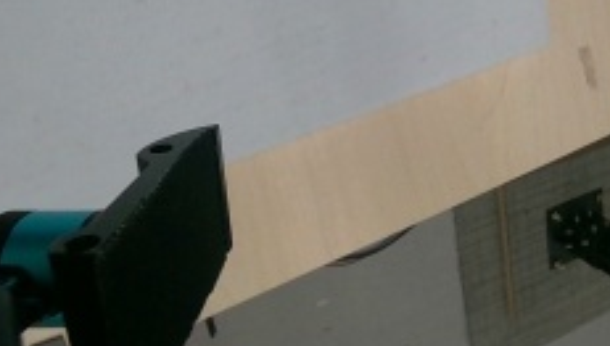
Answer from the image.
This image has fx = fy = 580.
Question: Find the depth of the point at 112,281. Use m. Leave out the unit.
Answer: 0.072

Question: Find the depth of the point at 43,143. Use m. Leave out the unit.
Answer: 0.361

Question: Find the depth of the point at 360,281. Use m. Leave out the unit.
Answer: 1.285

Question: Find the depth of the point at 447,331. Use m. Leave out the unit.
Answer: 1.406

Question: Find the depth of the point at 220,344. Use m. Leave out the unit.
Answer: 1.240

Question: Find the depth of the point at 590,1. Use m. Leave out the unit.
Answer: 0.455

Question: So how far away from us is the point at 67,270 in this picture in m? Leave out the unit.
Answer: 0.069

